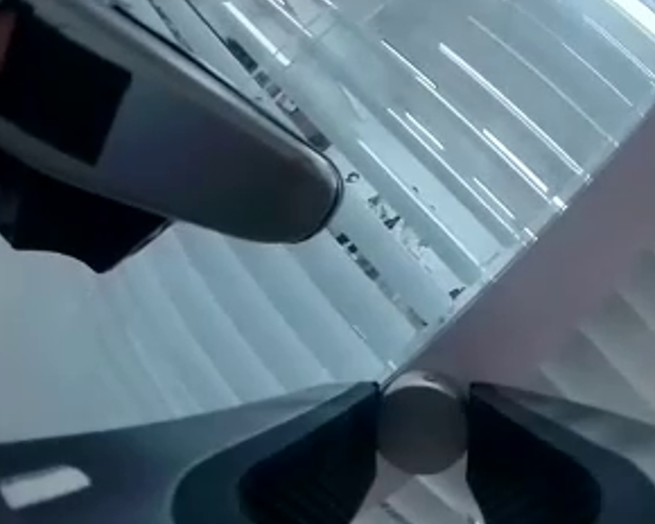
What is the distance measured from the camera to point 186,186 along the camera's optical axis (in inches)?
3.07

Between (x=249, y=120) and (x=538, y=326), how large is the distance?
0.110 metres

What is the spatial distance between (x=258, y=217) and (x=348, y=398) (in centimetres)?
5.5

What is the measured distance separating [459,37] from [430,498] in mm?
221

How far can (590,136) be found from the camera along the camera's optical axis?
0.117 m

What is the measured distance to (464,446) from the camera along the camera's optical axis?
0.348ft

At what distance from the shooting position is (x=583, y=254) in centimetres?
9.7

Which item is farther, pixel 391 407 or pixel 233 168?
pixel 391 407

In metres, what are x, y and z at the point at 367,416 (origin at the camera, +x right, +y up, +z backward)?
(0.010, -0.047, -0.100)

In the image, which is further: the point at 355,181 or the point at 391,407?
the point at 355,181

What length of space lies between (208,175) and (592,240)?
0.401 feet

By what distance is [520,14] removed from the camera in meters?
0.129

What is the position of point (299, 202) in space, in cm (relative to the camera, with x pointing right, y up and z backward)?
(-0.8, 1.6, -9.6)

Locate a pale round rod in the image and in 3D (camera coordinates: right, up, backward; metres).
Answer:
[421, 425], at (0.030, -0.057, -0.110)

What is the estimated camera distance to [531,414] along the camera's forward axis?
0.233ft

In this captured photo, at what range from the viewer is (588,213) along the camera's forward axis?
9.6 centimetres

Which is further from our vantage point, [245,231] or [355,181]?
[355,181]

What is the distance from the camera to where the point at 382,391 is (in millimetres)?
113
